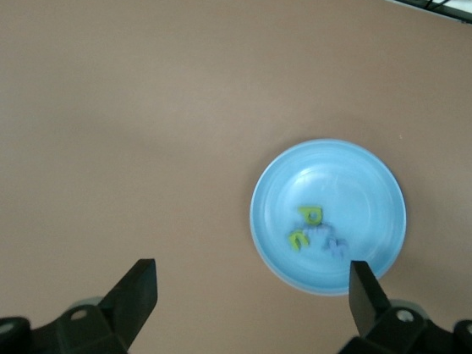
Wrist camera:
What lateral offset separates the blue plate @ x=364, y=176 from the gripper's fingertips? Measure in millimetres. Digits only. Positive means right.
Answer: 130
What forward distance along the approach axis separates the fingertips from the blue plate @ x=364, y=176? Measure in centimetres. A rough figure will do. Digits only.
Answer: 27
